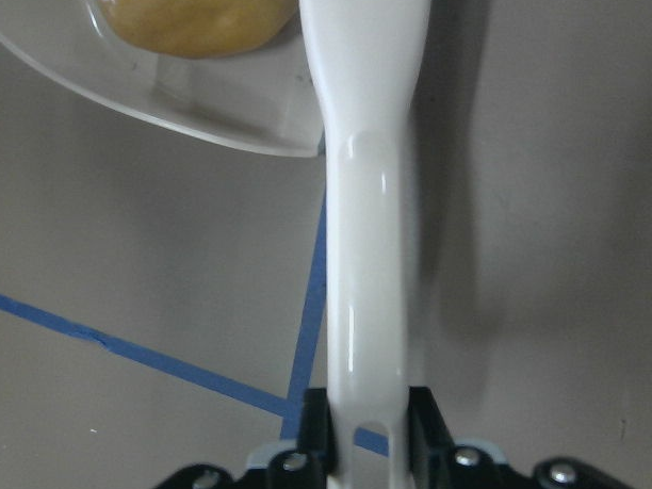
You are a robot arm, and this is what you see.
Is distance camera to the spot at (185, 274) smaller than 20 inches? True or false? true
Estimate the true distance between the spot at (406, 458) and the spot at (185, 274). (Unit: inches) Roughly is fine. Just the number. 6
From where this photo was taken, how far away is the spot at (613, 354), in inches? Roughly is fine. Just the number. 8
